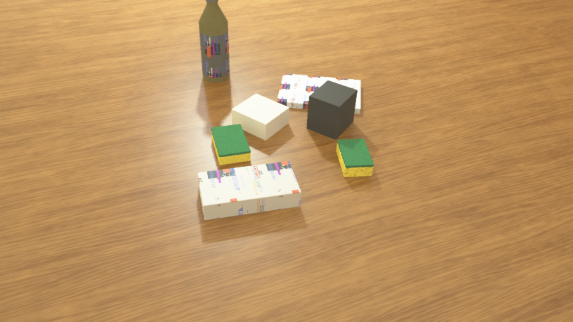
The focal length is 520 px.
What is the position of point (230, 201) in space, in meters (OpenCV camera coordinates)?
(-0.098, 0.071, 0.905)

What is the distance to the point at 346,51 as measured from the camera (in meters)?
1.450

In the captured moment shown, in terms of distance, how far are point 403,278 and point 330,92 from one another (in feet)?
1.468

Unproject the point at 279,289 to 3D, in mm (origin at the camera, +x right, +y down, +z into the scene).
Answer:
(-11, 201, 805)

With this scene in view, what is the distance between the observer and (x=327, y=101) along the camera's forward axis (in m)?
1.081

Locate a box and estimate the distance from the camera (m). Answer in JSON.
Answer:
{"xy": [260, 116], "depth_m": 1.104}

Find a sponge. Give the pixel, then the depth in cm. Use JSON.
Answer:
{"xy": [230, 144], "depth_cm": 104.9}

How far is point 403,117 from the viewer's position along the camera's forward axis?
1198 mm

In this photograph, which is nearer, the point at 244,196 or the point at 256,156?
the point at 244,196

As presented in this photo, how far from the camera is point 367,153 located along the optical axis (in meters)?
1.035

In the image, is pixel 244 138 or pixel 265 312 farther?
pixel 244 138

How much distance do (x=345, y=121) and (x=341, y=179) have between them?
16.4 cm

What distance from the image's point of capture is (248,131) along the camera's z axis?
3.698 feet

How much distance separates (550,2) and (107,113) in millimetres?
1531

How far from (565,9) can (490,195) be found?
1093 mm

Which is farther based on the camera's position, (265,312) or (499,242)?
(499,242)

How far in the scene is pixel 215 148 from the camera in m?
1.070

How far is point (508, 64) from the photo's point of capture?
142.3 cm

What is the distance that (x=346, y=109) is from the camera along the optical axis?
1.105 metres
